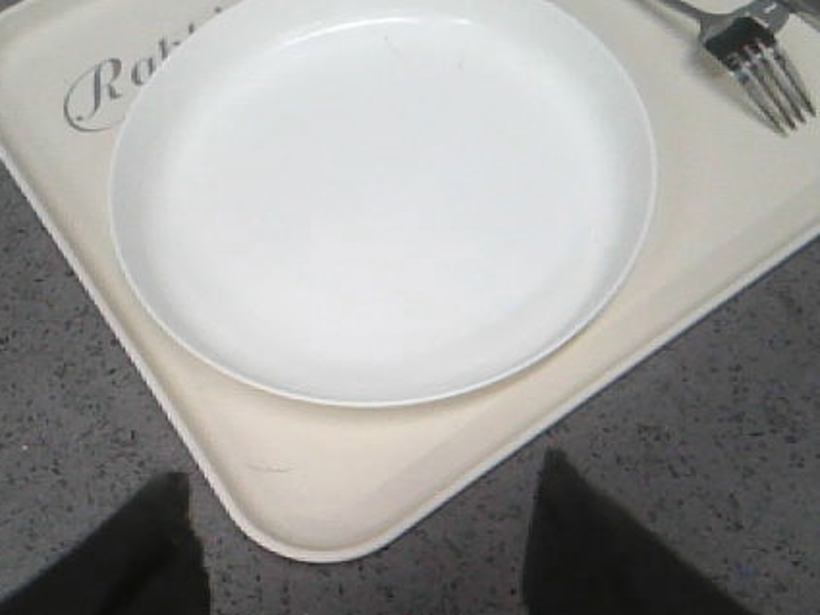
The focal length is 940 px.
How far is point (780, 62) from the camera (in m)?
0.339
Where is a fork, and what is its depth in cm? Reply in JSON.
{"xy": [739, 37], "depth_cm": 34.0}
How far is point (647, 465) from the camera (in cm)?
28.2
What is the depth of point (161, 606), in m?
0.098
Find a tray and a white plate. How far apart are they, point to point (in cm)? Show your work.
Tray: at (323, 482), depth ≈ 28.8 cm
White plate: at (382, 178), depth ≈ 33.9 cm
Difference in the image plane ≈ 10.2 cm
Depth difference = 33.9 - 28.8 = 5.1 cm
Distance = √(difference in the image plane² + depth difference²) = √(10.2² + 5.1²) = 11.4 cm
